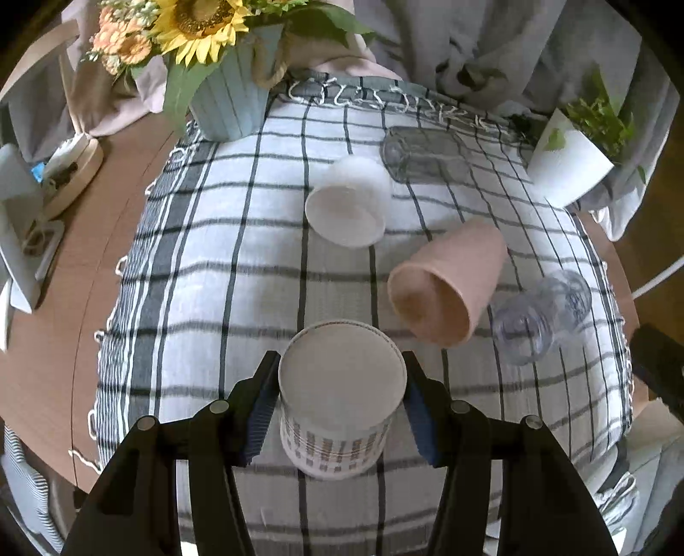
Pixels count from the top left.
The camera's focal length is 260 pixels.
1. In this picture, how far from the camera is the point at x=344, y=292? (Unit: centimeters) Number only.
22.1
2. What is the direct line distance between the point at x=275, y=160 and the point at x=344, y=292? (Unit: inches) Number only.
7.4
